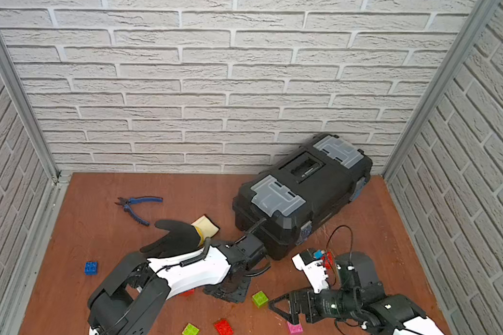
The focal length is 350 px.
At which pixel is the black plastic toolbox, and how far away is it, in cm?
(274, 211), 90.5 cm
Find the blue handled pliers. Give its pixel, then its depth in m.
(127, 204), 1.125 m
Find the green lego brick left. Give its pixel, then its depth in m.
(190, 331), 0.869 m
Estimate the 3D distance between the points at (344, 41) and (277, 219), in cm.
49.9
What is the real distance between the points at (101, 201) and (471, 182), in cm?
105.4
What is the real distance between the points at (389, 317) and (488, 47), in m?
0.729
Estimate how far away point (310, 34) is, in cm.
90.0
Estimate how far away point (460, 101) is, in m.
0.927
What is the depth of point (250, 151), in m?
1.200
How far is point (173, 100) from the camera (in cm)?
105.1
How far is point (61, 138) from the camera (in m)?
1.161
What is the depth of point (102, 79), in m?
0.997
